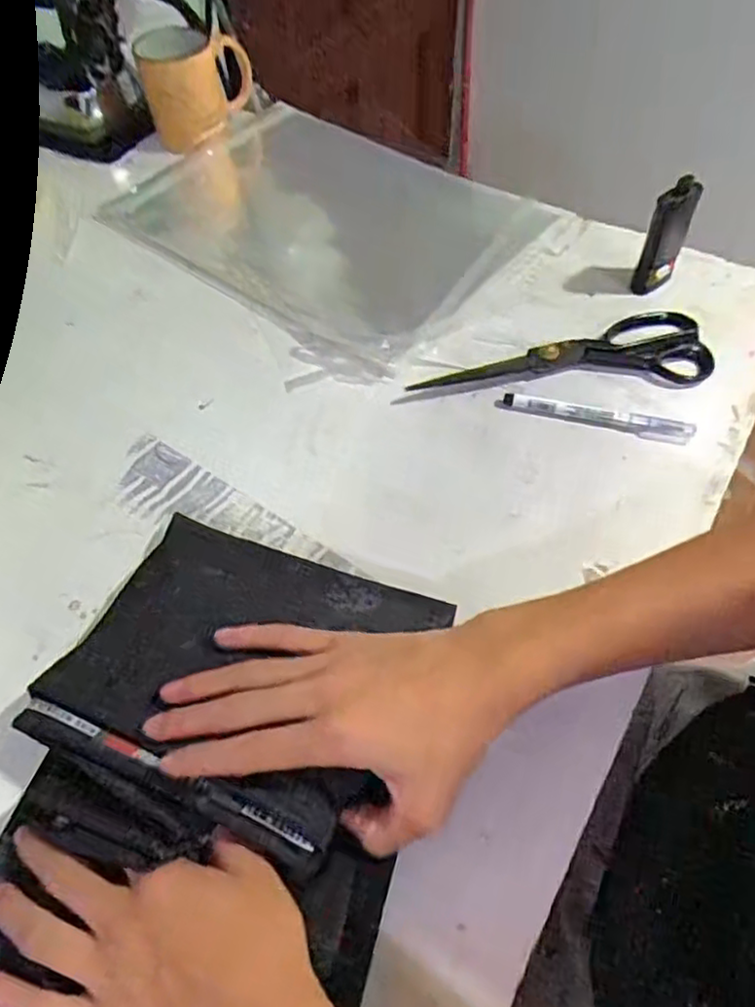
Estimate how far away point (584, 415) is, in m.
0.506
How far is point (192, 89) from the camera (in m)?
0.694
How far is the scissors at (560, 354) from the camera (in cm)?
54.1
